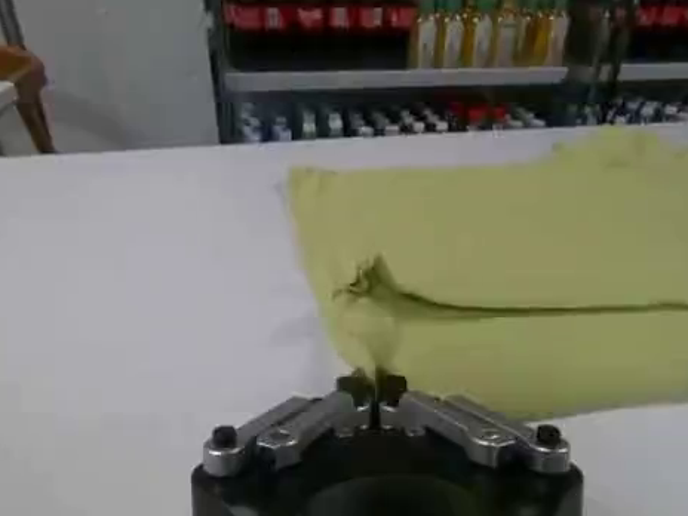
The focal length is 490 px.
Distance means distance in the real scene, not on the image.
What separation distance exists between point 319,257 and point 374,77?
97.7cm

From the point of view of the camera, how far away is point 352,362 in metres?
0.243

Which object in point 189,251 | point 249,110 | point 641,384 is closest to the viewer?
point 641,384

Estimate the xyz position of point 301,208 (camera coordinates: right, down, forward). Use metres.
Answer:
(-0.034, -0.039, 0.391)

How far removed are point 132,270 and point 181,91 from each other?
1541 mm

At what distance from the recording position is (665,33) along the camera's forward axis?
53.54 inches

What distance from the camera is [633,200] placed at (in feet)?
1.359

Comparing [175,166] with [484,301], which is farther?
[175,166]

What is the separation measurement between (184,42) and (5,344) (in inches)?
62.28

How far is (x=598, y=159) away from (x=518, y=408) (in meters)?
0.364

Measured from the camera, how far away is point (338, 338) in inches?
10.15

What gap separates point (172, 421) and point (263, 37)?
1124mm

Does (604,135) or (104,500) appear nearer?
(104,500)

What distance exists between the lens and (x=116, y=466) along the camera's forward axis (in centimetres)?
19.3

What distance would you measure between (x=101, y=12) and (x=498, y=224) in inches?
64.16

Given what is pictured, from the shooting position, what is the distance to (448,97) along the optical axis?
1.462m

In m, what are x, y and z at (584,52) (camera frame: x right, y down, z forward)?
(0.614, -0.523, 1.250)

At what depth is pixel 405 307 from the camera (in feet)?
0.931

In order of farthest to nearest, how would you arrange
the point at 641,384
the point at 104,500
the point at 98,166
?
the point at 98,166, the point at 641,384, the point at 104,500

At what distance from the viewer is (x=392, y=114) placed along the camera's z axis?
143.9cm

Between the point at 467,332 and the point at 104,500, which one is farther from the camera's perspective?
the point at 467,332

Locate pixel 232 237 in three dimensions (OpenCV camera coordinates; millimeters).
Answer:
(-81, -14, 354)

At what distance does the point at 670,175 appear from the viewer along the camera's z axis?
464 mm
